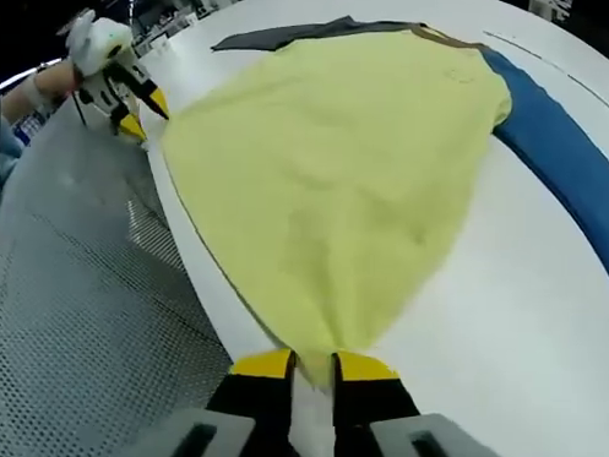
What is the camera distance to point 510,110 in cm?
16.2

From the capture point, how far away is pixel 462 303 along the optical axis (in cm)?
11.5

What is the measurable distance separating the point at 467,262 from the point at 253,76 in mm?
332

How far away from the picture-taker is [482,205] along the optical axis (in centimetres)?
13.8

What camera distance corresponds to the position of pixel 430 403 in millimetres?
94

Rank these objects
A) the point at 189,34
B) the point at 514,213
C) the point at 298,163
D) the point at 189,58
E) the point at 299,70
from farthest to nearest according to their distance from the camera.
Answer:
the point at 189,34 > the point at 189,58 > the point at 299,70 > the point at 298,163 > the point at 514,213

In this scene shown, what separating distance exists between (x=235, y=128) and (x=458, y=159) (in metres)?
0.207

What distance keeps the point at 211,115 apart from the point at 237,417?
11.94 inches

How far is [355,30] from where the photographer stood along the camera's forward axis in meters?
0.322

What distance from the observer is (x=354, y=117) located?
0.203 metres

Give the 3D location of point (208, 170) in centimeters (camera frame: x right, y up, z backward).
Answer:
(-8.7, 5.2, -22.0)

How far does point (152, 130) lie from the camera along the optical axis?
1.046ft

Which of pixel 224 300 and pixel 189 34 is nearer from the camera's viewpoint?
pixel 224 300

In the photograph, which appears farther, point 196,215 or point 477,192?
point 196,215

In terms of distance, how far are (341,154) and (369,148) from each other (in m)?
0.022

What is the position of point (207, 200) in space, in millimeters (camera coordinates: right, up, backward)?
(-79, 23, -200)

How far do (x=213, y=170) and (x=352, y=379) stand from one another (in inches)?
7.83

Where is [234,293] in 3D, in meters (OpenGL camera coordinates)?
(-0.043, -0.040, -0.153)

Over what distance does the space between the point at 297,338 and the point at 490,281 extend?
113mm

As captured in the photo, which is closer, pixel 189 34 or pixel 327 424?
pixel 327 424

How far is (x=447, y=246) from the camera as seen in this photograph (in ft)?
0.431

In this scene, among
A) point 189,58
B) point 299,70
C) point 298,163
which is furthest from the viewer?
point 189,58

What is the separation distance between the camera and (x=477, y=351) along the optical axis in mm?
100
